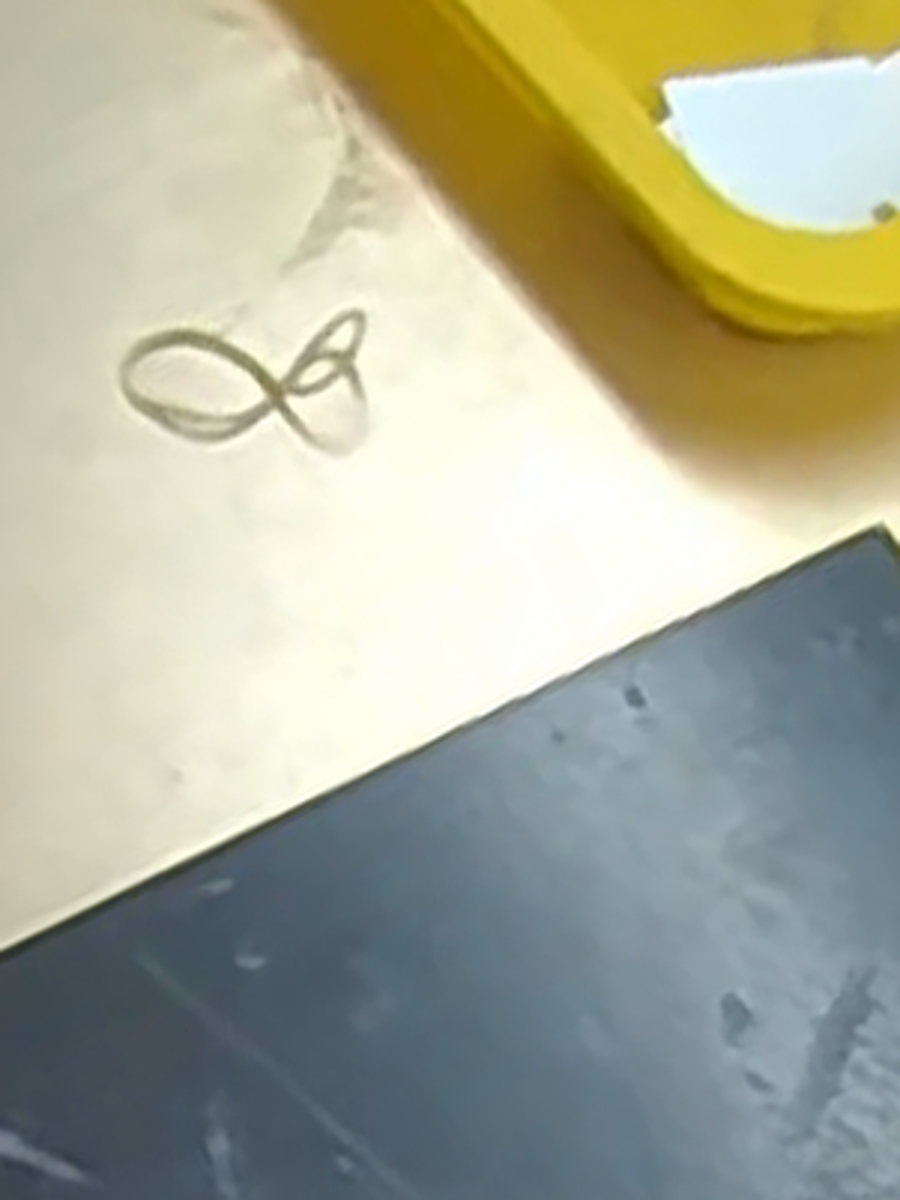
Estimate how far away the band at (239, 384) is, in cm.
45.2
